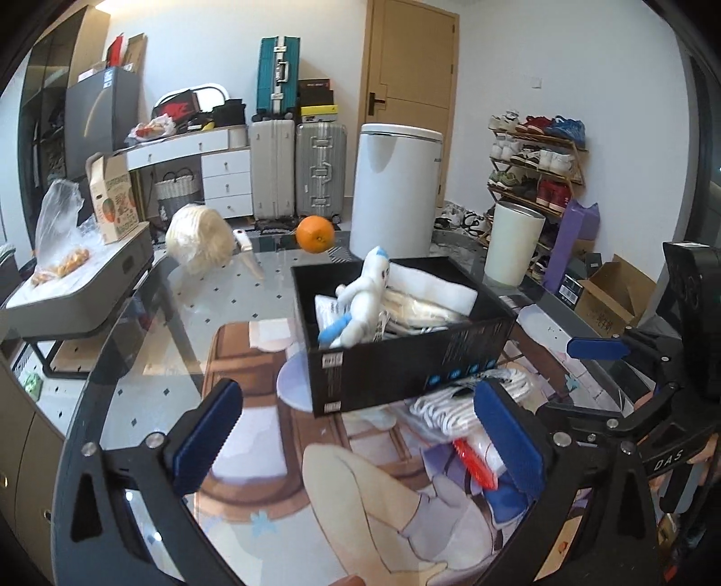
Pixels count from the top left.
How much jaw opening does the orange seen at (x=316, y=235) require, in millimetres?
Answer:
Close to 64 millimetres.
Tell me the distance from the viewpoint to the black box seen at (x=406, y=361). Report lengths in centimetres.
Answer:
The black box seen at (x=406, y=361) sits about 19.0 centimetres away.
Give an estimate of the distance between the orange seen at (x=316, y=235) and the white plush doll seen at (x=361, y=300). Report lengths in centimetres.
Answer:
25.9 centimetres
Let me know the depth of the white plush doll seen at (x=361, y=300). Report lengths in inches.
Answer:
Around 8.0 inches.
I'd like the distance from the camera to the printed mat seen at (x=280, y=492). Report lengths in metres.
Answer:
0.146 metres.
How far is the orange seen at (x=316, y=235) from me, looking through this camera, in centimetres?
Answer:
Roughly 42.9 centimetres from the viewpoint.
